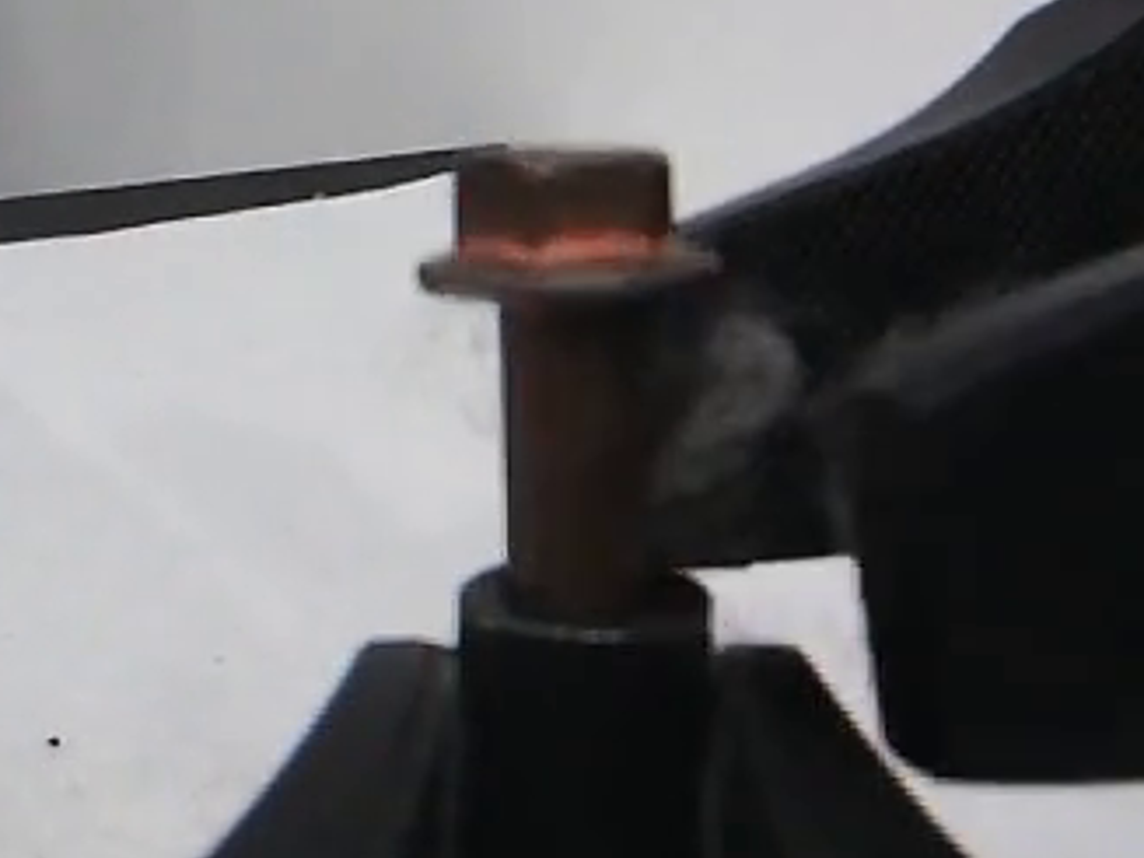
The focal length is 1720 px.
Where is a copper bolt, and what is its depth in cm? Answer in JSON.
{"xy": [565, 358], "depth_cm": 10.8}
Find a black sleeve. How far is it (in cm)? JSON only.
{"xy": [578, 831], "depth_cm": 10.5}
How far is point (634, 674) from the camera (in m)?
0.105
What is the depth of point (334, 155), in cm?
104.3
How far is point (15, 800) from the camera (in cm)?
46.2
